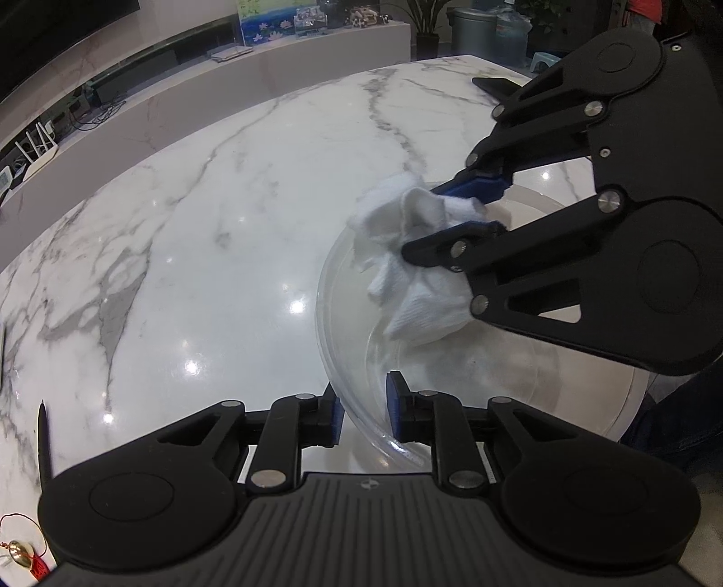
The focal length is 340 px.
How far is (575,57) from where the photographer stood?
88 millimetres

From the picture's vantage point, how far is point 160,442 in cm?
6.9

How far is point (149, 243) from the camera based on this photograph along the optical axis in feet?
0.90

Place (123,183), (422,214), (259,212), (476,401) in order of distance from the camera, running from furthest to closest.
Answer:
(123,183) → (259,212) → (476,401) → (422,214)

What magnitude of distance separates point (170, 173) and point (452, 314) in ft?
1.25

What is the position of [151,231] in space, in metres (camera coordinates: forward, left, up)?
(0.286, 0.219, 0.071)

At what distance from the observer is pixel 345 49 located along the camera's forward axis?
3.910 ft

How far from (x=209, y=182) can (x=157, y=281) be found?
0.13m

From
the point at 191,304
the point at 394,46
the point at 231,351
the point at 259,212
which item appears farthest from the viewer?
the point at 394,46

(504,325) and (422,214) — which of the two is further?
(422,214)

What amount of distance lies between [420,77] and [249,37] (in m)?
1.17

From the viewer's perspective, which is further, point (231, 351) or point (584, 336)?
point (231, 351)

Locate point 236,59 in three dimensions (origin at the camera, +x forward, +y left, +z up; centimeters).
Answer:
(99.3, 51.1, 94.1)

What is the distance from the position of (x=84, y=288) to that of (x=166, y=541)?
0.33 m

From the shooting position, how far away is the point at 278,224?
274 mm

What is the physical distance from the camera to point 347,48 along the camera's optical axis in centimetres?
118.9

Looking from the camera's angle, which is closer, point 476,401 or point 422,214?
point 422,214

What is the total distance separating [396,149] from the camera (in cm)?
33.1

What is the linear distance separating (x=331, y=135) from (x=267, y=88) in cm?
111.9

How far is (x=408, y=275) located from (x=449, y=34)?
6.507ft

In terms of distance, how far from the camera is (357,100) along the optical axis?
416mm

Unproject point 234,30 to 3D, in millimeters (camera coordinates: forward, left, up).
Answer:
(1071, 607, 1234)

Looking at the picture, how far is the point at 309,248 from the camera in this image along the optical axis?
256 millimetres
